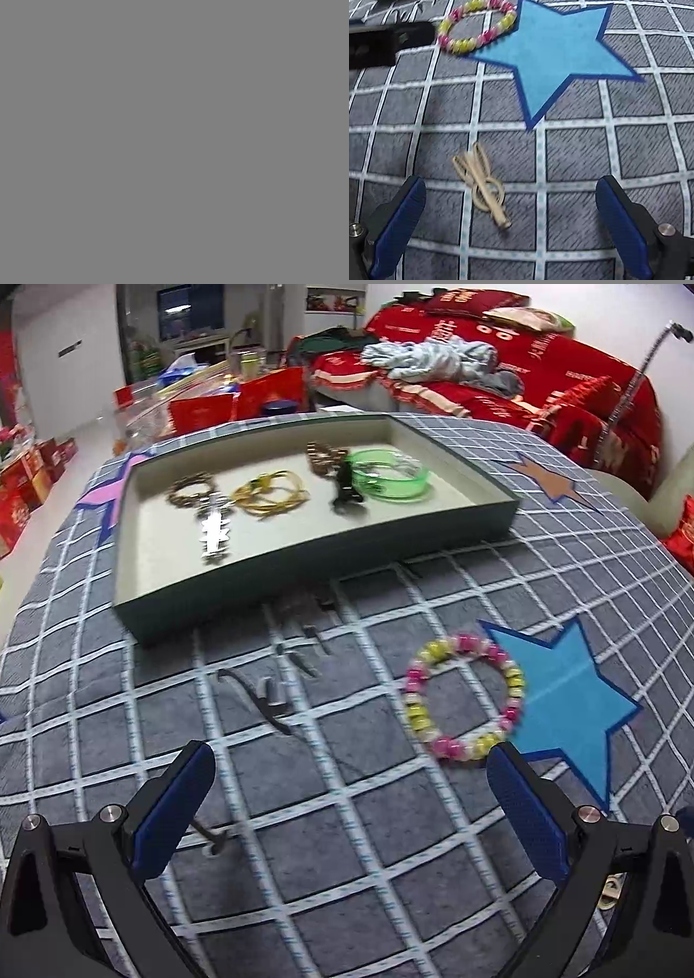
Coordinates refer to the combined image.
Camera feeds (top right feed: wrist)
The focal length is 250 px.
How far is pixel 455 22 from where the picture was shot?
204 mm

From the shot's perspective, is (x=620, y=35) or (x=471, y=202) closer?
(x=471, y=202)

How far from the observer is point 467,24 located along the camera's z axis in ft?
0.66

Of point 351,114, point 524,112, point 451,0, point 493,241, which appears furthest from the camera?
point 451,0

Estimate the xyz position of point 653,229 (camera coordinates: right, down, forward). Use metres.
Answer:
(0.047, 0.033, 0.076)

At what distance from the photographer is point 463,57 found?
185mm

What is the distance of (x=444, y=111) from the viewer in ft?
0.55

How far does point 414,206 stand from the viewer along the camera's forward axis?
10.2 centimetres

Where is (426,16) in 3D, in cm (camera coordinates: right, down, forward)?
(-9.5, -12.3, 21.5)

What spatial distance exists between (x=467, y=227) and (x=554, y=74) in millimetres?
114

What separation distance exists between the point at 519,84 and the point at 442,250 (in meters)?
0.12

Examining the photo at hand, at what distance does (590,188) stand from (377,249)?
0.359ft

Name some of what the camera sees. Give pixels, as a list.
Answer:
- cream hair tie [483,186]

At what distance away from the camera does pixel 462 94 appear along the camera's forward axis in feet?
0.56

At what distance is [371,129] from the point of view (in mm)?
171

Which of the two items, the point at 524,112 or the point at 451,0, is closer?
the point at 524,112

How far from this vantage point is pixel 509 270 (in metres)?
0.12

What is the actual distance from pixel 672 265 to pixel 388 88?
218mm
